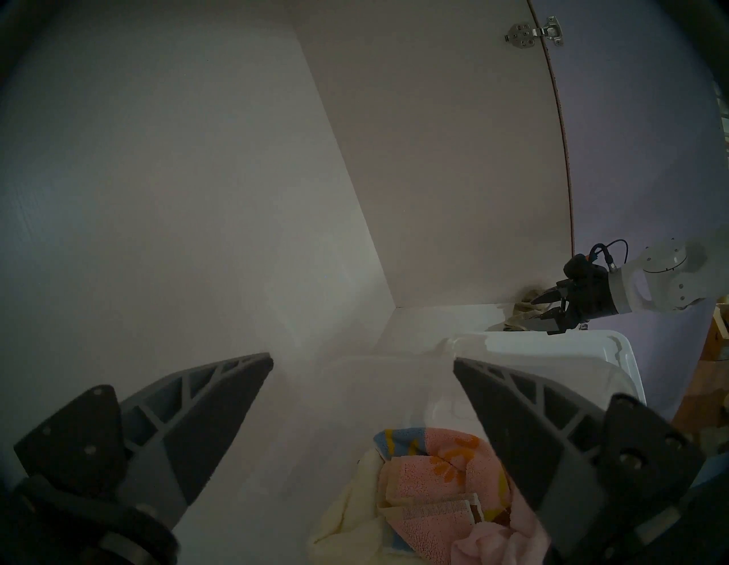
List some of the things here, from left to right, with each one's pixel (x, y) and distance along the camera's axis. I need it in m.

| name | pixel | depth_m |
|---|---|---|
| white plastic bin | [338, 416] | 0.470 |
| pink patterned towel | [435, 485] | 0.364 |
| white plastic bin | [598, 365] | 0.275 |

